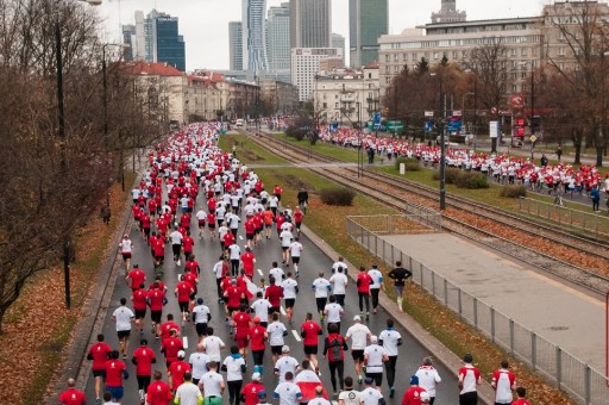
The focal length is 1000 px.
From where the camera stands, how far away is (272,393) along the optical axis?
1739cm

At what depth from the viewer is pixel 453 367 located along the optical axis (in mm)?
19214

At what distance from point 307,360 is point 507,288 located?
14027mm

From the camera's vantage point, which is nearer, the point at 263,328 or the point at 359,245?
the point at 263,328

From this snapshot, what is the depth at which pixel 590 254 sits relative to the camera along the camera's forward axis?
112 ft

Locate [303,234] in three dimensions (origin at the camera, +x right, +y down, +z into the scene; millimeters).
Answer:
(-24, 1272, 40302)

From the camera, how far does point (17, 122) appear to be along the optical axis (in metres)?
28.4

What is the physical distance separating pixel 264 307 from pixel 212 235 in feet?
64.6

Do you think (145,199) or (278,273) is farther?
(145,199)

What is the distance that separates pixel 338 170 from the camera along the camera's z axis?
259 ft

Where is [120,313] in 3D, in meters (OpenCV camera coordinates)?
(-3.70, 2.24, 20.08)

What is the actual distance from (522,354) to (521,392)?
22.3 ft

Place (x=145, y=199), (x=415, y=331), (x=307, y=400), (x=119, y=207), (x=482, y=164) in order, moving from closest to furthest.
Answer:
(x=307, y=400), (x=415, y=331), (x=145, y=199), (x=119, y=207), (x=482, y=164)

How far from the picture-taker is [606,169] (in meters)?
69.7

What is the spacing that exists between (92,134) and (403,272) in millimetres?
21006

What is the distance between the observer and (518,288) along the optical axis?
91.0 feet

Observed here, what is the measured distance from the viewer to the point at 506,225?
140 feet

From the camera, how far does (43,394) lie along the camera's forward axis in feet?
59.2

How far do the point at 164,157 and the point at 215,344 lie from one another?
6454cm

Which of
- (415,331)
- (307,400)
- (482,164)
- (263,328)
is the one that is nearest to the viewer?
(307,400)

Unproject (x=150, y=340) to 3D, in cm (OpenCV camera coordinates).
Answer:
(-340, 304, 2206)

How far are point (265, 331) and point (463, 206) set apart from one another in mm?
33100

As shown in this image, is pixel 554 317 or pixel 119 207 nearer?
pixel 554 317
